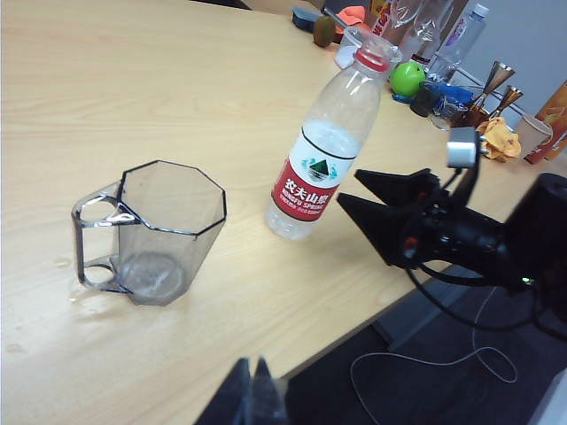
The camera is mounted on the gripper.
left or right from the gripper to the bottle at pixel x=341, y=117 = Right
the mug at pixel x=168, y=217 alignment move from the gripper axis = Left by 0.10m, down by 0.09m
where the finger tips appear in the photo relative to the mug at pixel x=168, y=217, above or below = Below
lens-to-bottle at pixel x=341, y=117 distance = 0.38m
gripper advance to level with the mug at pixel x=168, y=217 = 0.23m
